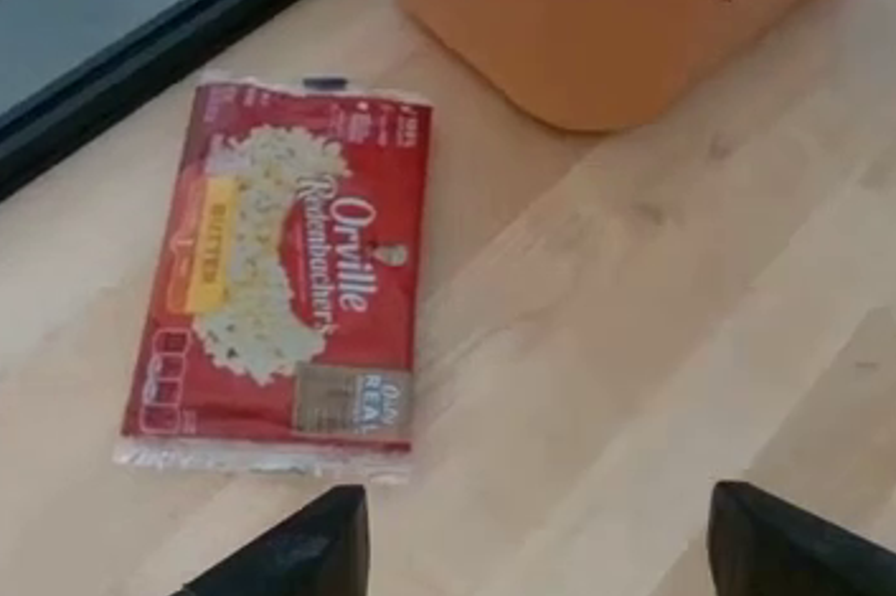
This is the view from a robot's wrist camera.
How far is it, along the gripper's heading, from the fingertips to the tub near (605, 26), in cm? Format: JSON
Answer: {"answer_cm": 24}
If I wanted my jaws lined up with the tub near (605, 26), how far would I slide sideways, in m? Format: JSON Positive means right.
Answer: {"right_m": 0.04}
